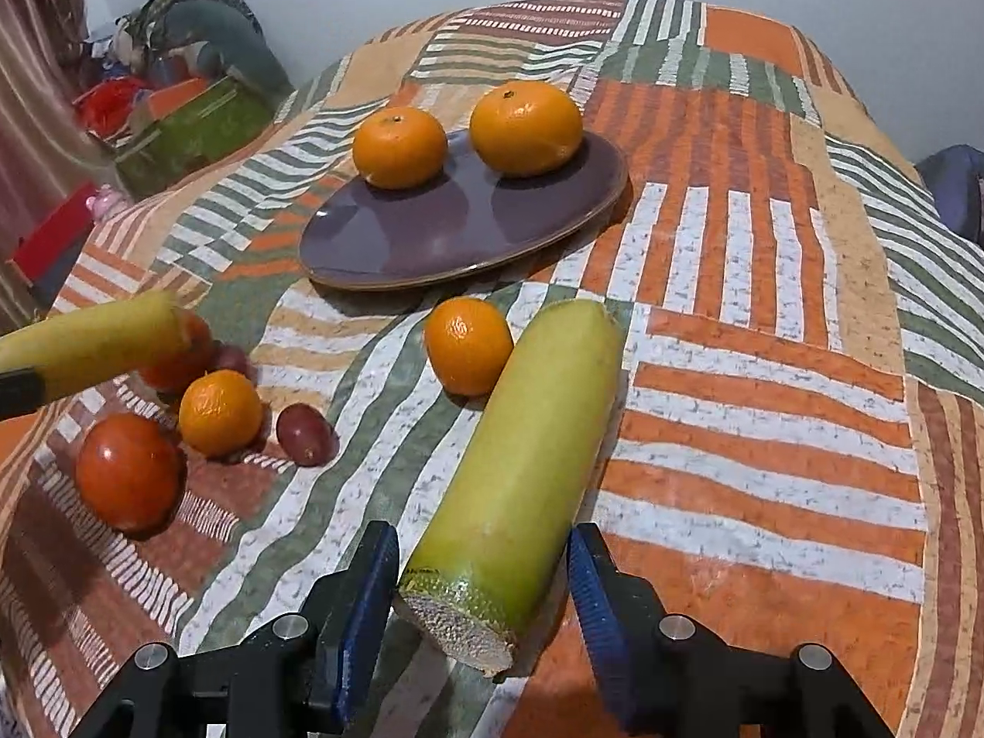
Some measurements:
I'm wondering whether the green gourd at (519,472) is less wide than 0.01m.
no
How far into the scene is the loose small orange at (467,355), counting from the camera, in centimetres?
15.1cm
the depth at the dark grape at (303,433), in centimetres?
16.1cm
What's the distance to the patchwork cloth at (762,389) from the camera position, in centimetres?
14.8cm
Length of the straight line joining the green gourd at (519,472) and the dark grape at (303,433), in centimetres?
8.8cm
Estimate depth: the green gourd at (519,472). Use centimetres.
11.0cm
